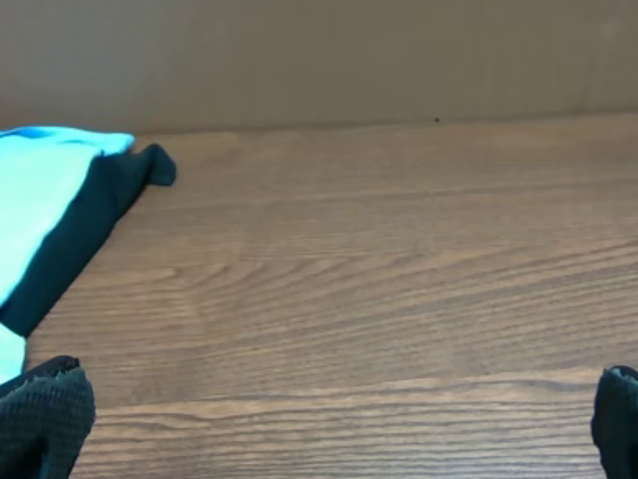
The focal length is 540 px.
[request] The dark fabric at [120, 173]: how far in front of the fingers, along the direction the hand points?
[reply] 37.0 centimeters
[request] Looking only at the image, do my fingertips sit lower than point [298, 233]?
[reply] yes
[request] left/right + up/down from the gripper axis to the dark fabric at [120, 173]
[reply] left 20.1 centimeters, down 12.1 centimeters
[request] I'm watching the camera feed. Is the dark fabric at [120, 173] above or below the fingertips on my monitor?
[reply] above
